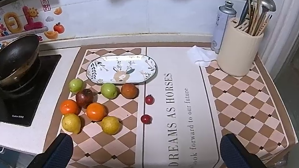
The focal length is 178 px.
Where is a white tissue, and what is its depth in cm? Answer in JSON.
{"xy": [200, 55], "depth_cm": 73.4}
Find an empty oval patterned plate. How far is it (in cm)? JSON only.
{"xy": [122, 68], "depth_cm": 70.1}
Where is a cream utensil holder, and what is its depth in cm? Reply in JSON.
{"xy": [239, 54], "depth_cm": 58.6}
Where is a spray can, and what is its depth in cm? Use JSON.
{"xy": [222, 23], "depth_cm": 64.7}
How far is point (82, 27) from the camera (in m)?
0.767
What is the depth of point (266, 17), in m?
0.507
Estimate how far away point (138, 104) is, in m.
0.593
